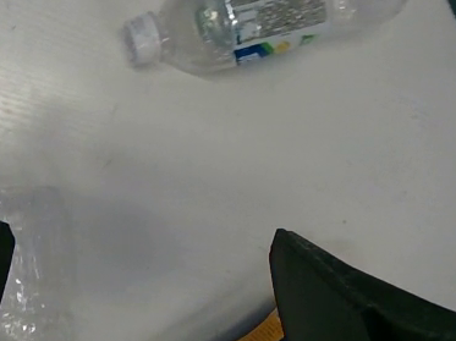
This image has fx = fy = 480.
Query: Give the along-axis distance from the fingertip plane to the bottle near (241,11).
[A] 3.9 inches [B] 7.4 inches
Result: B
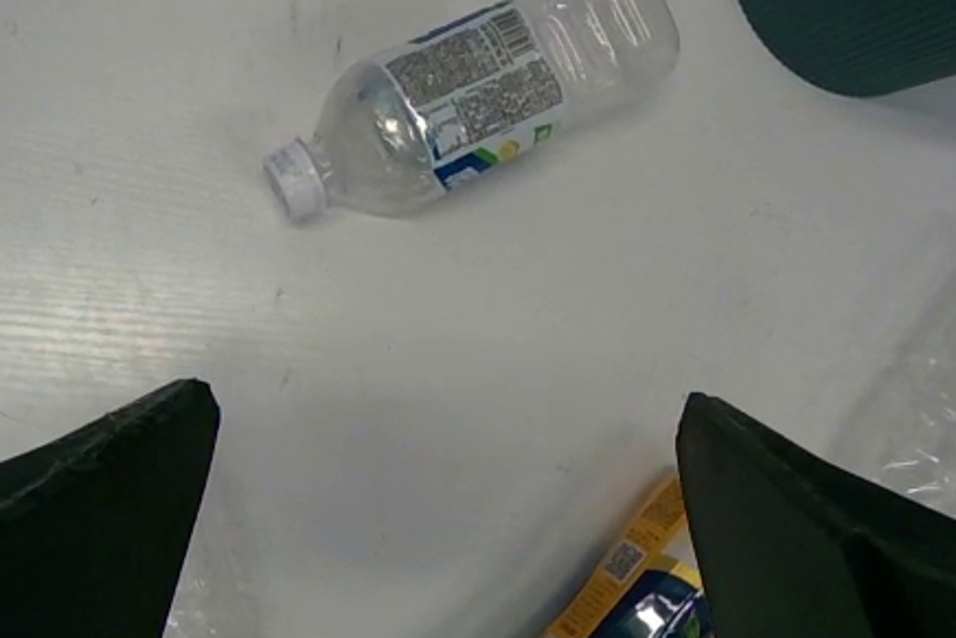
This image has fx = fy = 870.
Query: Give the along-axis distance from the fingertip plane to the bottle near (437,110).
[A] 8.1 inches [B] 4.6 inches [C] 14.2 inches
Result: A
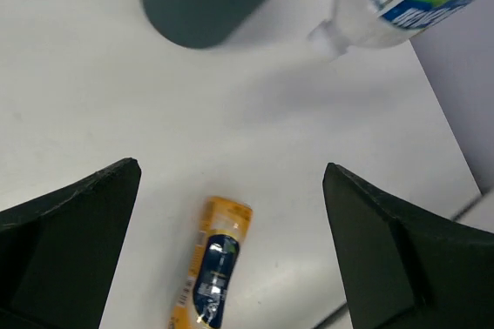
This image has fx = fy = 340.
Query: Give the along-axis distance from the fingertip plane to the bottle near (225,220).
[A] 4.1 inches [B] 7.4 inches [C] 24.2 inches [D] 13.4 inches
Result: A
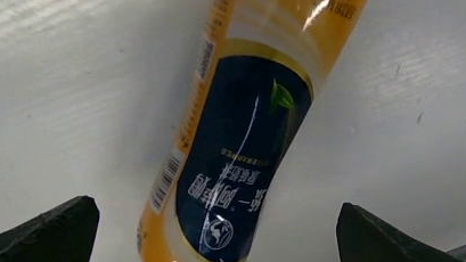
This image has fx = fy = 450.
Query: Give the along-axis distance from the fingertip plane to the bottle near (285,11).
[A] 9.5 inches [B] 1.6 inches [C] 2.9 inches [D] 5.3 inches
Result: C
